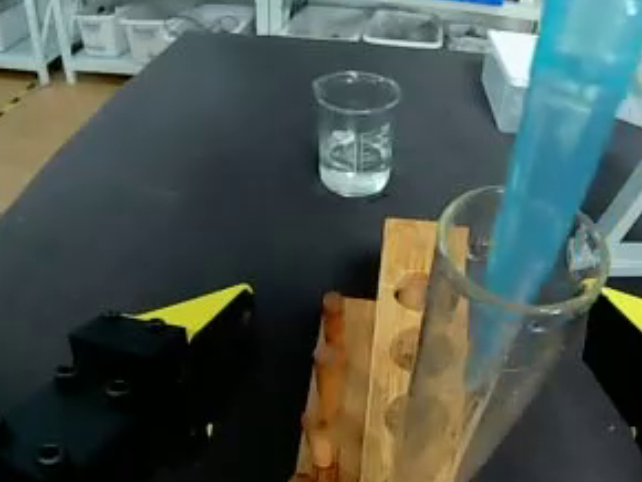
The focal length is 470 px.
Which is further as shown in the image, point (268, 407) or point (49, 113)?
point (49, 113)

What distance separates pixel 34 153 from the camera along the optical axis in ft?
5.632

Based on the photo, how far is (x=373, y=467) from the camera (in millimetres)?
145

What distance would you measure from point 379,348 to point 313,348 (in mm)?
105

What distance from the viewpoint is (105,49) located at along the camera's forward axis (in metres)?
2.037

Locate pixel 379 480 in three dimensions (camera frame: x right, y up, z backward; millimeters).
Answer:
(14, -81, -141)

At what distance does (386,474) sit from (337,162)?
25.3 centimetres

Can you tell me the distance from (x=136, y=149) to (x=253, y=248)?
0.180 m

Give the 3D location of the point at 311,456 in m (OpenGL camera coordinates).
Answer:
(-0.010, -0.106, -0.212)

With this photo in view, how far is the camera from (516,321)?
64 mm

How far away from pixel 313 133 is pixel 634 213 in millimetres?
296

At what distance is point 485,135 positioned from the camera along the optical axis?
0.432m

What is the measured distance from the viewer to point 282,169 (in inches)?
15.80

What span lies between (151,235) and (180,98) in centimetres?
21.3

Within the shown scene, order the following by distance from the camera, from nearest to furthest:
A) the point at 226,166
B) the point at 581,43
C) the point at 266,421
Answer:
1. the point at 581,43
2. the point at 266,421
3. the point at 226,166

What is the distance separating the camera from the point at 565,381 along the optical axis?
0.801 feet

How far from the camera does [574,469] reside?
0.204 m

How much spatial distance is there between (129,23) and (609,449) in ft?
7.181

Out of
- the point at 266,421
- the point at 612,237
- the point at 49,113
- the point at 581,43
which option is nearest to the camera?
the point at 581,43

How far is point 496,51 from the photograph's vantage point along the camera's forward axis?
433 millimetres

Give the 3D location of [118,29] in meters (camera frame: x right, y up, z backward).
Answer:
(-1.031, 0.930, -1.950)

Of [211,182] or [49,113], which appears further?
[49,113]

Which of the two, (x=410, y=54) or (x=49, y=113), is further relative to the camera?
(x=49, y=113)
